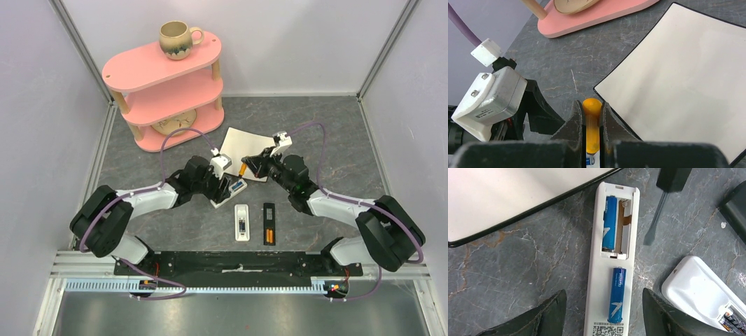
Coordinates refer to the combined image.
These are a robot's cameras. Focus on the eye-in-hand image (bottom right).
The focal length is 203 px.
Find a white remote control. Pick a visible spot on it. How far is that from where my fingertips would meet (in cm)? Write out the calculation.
Where the fingertips would meet: pixel (603, 295), depth ≈ 14.9 cm
White remote control: pixel (611, 273), depth ≈ 16.4 cm
Ahead = object depth − fingertip depth = 16.4 − 14.9 = 1.5 cm
Right of the fingertips ≈ 0.6 cm
Down from the fingertips ≈ -1.5 cm
Distance = √(ahead² + right² + down²) = √(1.5² + 0.6² + (-1.5)²) = 2.2 cm
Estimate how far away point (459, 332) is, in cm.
16.0
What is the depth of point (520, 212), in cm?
15.3
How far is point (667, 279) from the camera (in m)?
0.19
